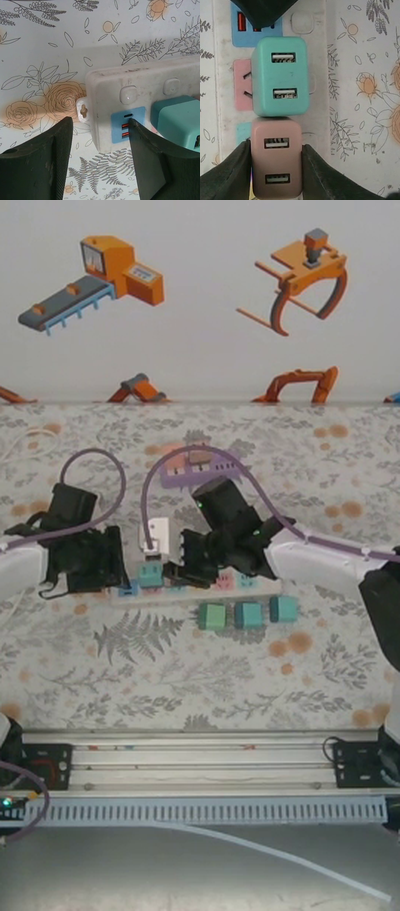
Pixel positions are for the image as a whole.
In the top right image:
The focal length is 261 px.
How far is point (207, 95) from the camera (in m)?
0.20
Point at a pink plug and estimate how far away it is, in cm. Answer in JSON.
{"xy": [277, 160], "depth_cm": 13.0}
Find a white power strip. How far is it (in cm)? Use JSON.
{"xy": [315, 56], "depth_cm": 18.1}
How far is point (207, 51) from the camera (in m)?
0.20
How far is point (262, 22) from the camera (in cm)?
15.7
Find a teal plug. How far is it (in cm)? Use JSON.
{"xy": [278, 77], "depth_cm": 13.0}
